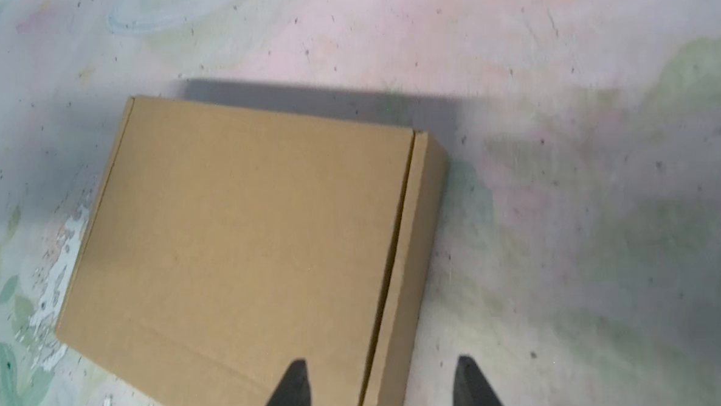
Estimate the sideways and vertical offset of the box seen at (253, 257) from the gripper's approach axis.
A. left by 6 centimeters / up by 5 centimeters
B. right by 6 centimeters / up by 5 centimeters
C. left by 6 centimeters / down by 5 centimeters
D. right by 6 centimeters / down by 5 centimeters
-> C
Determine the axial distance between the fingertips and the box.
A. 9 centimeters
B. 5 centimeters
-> A
